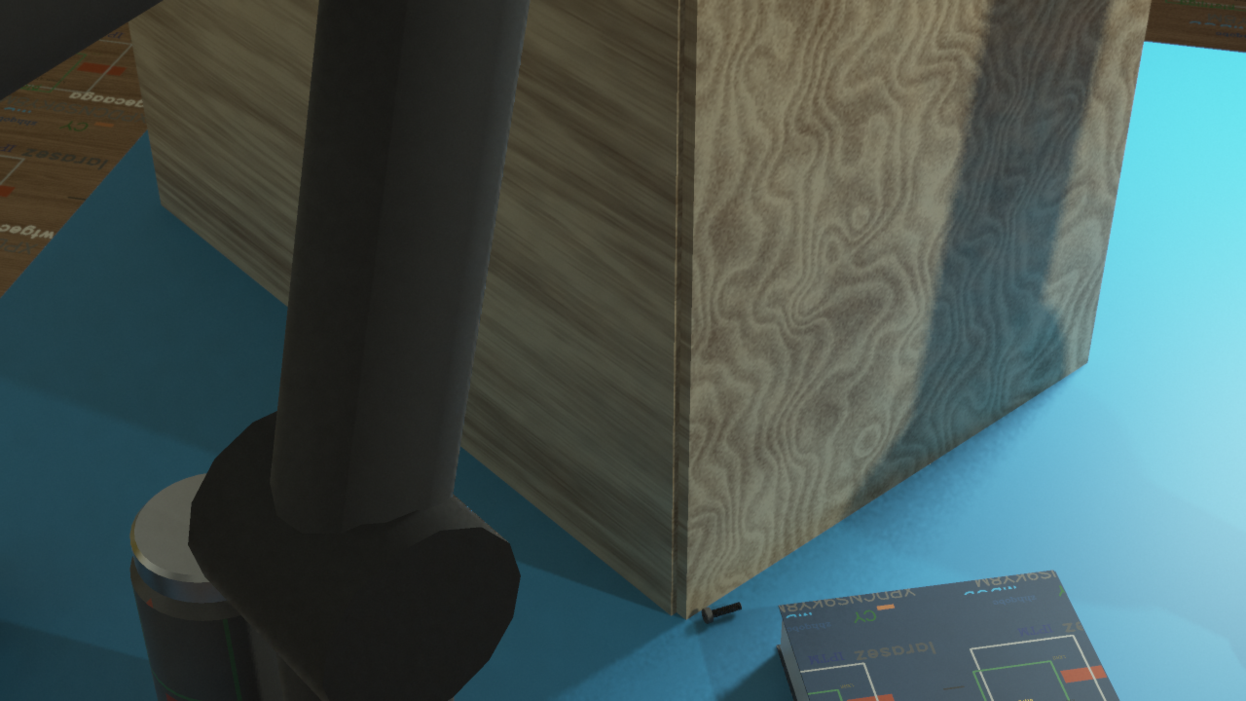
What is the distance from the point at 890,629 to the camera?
2.895ft

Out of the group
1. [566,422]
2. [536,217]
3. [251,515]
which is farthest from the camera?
[566,422]

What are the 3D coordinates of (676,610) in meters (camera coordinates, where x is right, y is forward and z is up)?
(0.025, 0.928, -0.124)

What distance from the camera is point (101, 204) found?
121.4 cm

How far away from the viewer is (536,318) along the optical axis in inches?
35.83

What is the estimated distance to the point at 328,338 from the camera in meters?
0.609

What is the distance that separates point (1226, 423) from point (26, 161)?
220.9 centimetres

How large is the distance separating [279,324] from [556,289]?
0.282 m

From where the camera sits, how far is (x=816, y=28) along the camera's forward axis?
78.2cm

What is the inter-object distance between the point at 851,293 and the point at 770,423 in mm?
70

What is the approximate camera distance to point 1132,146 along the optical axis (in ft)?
4.135

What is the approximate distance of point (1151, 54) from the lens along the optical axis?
4.452ft

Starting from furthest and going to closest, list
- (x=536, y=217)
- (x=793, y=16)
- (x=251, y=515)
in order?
(x=536, y=217)
(x=793, y=16)
(x=251, y=515)

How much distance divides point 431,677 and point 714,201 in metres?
0.234

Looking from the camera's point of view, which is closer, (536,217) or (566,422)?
(536,217)

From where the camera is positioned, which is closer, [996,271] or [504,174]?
[504,174]

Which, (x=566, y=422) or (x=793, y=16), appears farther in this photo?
(x=566, y=422)

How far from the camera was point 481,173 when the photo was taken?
591 mm

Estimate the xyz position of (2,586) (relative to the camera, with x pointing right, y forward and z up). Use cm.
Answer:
(-30.1, 94.6, -11.5)

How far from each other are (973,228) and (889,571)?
172mm

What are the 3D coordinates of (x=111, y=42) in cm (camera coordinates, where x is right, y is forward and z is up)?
(-82.7, 315.2, 49.8)

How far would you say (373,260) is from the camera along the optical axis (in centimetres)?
59.1

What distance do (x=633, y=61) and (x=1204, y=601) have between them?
15.60 inches
